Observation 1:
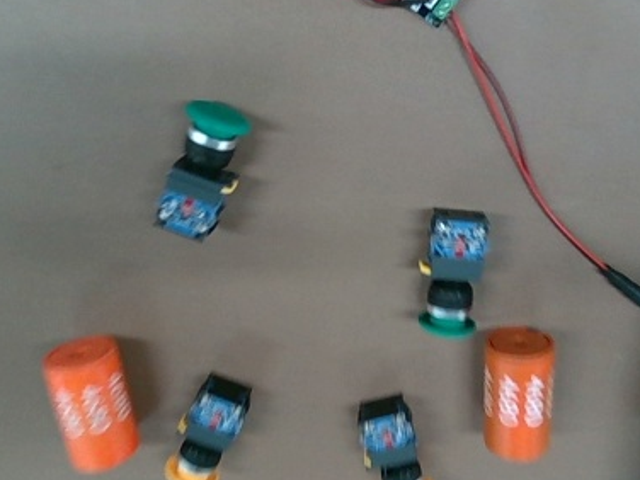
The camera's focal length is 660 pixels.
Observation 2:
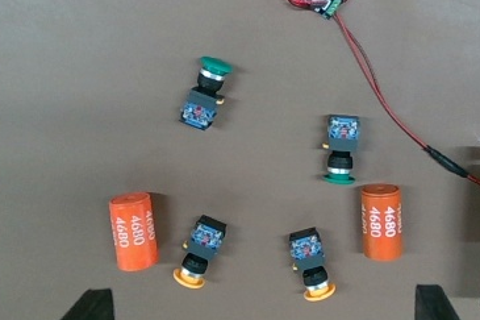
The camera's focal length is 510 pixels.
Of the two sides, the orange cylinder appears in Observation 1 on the left.
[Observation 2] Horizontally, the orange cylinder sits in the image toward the left.
